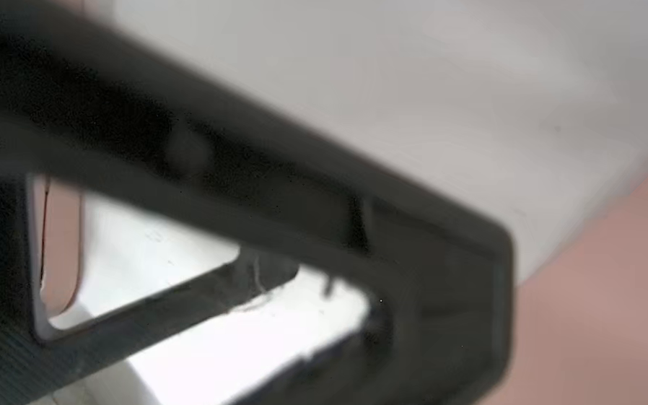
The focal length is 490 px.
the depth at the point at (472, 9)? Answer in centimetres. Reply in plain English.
Around 15.3 cm.

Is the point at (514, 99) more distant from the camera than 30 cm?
no

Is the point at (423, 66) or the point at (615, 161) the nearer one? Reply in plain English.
That would be the point at (615, 161).

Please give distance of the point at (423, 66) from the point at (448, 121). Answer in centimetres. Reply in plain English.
Roughly 2.0 cm.

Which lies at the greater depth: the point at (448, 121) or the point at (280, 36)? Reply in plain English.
That would be the point at (280, 36).

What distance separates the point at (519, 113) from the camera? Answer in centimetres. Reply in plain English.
The depth is 13.6 cm.

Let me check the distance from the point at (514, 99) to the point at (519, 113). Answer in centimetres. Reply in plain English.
approx 0.4 cm

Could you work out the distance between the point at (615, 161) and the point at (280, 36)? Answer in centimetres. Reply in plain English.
Roughly 12.0 cm in a straight line.

